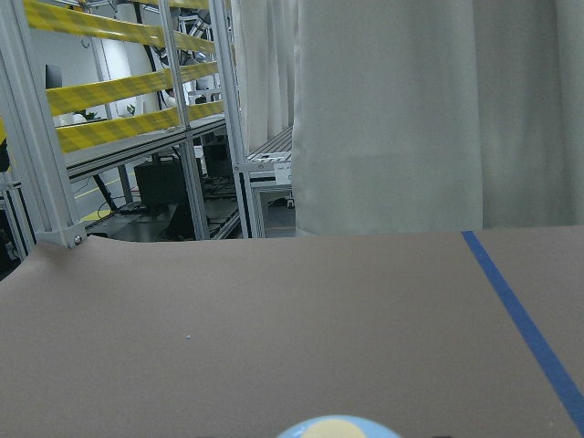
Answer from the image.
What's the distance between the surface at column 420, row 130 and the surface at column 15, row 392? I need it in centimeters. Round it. 82
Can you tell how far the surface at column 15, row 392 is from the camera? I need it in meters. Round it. 0.24
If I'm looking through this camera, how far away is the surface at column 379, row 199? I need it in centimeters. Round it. 96
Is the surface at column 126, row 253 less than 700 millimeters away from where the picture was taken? yep
